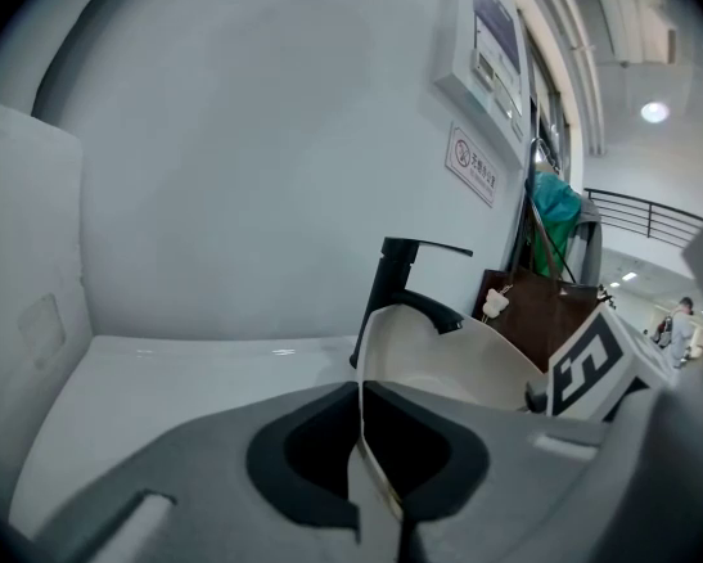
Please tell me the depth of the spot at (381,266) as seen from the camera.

I'd estimate 22.5 centimeters.

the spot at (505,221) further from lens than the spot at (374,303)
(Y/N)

Y

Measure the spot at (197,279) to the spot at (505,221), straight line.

roughly 78.2 centimeters

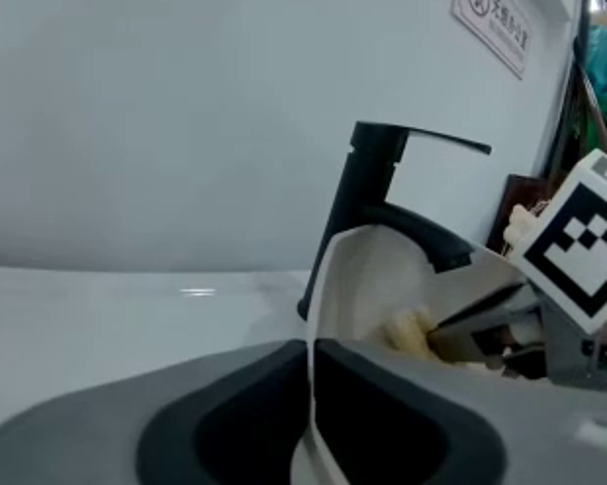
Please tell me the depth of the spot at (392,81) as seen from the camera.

I'd estimate 30.8 centimeters.

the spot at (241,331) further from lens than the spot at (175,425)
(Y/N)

Y

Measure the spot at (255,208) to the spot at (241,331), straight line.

roughly 12.4 centimeters

